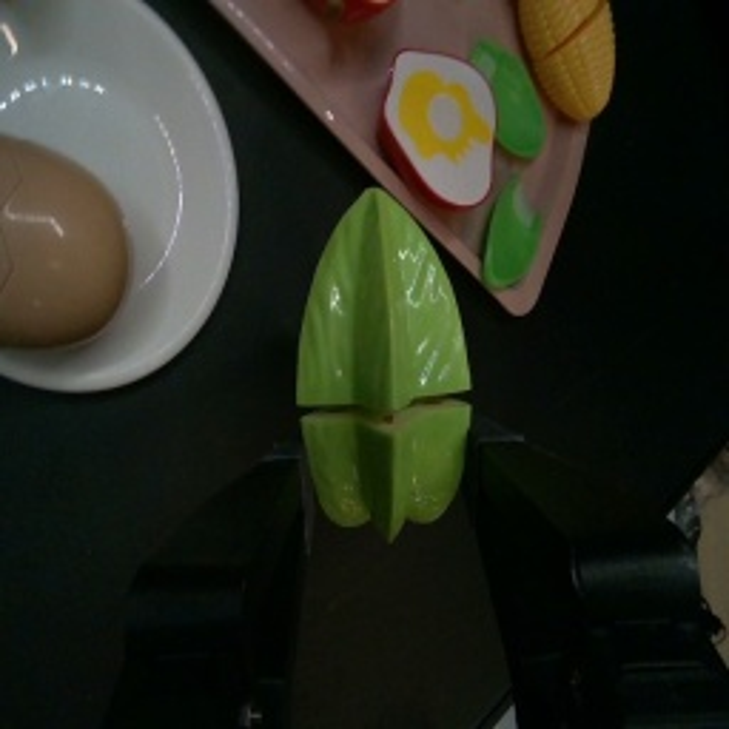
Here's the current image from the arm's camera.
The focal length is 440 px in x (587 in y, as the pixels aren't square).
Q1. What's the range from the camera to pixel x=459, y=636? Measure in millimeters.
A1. About 274 mm

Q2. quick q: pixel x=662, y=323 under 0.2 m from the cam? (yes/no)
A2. No

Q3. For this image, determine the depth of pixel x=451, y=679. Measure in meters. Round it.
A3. About 0.27 m

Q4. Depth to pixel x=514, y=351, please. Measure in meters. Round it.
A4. About 0.28 m

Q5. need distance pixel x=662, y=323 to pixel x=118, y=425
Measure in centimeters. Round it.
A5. About 40 cm

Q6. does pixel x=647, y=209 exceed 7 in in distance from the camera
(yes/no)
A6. Yes

